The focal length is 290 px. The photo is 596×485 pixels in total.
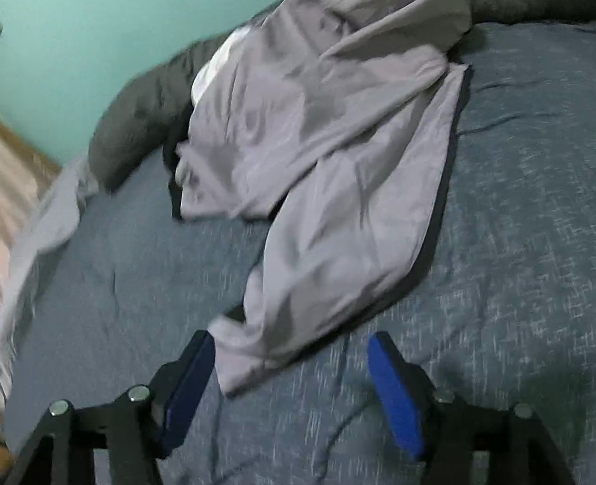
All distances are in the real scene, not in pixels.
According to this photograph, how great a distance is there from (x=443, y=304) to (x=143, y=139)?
0.861 m

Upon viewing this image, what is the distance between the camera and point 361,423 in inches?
6.96

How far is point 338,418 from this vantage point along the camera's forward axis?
18.6cm

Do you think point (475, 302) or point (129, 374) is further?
point (129, 374)

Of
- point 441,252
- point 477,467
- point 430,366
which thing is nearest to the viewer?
point 477,467

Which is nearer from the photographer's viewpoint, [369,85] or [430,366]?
[430,366]

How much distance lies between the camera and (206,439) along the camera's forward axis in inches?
8.69

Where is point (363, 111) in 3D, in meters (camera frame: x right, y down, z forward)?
(0.077, -0.154, 0.316)

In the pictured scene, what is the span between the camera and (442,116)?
0.285 metres

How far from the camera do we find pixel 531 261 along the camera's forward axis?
17.0 centimetres

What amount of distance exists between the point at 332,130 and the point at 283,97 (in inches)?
3.58

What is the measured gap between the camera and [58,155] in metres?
1.327

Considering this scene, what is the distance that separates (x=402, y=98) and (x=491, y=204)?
17.1 centimetres

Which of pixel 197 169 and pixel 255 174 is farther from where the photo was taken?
pixel 197 169

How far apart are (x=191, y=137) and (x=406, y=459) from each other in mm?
473

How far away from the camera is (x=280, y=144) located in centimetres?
34.1

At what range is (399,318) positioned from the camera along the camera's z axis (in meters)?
0.208

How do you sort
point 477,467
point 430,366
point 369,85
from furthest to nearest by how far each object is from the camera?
point 369,85
point 430,366
point 477,467

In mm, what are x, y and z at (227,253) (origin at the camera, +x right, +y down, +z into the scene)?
(-85, 13, 347)

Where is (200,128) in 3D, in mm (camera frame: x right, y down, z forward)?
(-145, -173, 401)

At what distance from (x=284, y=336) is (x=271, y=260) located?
5.9 centimetres

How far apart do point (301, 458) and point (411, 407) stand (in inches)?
6.48

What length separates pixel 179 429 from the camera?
64 millimetres
